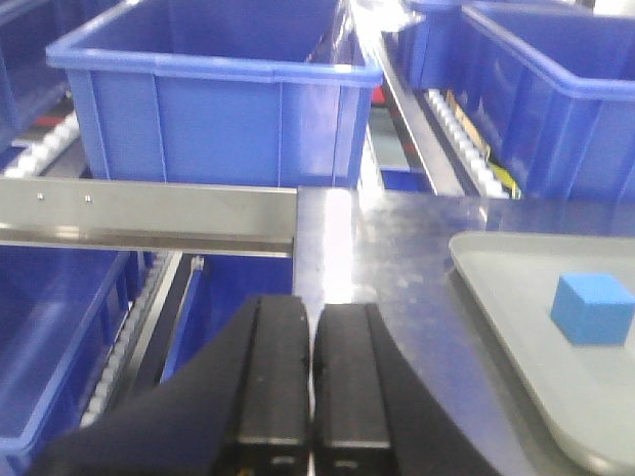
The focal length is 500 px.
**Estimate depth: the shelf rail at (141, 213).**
Around 0.600 m.

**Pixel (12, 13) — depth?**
Around 0.638 m.

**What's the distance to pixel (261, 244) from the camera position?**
Around 0.638 m.

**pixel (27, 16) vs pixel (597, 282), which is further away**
Pixel (27, 16).

